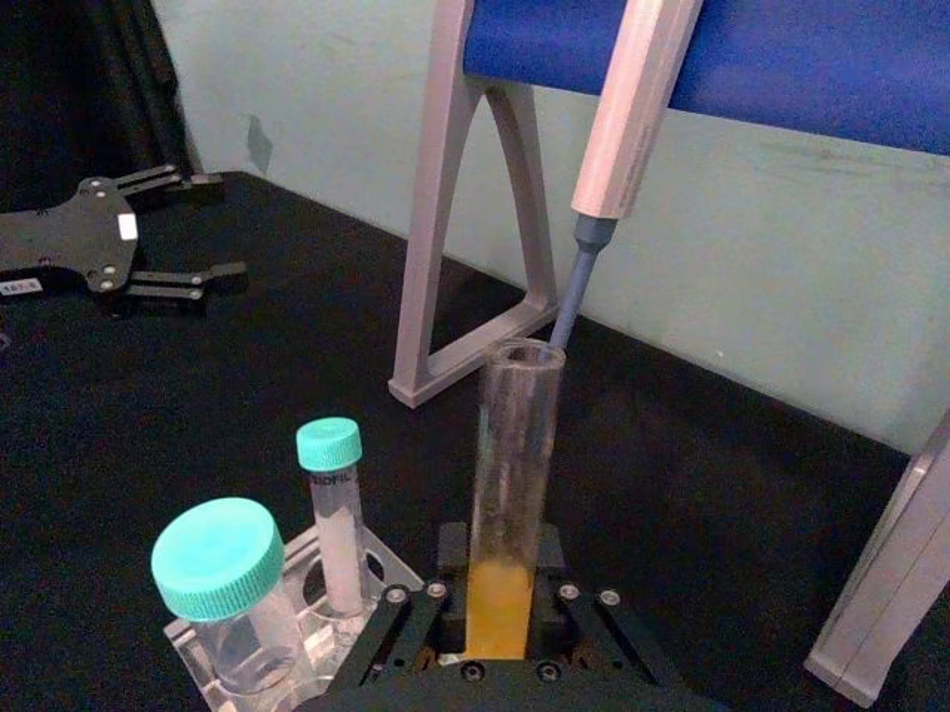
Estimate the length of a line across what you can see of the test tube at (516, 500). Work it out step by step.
Actual size: about 1.5 cm
Edges: (475, 495), (542, 504)
Size in pixels = sqrt((542 - 475)^2 + (504 - 495)^2) = 68 px
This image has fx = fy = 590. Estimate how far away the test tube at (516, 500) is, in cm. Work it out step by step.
Depth = focal length * actual size / size in pixels = 590 * 1.5 / 68 = 13.0 cm
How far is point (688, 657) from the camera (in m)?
0.258
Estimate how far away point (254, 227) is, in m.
0.653
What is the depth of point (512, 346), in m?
0.122
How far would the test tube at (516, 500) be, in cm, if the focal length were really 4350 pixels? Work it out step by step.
Depth = focal length * actual size / size in pixels = 4350 * 1.5 / 68 = 96.0 cm
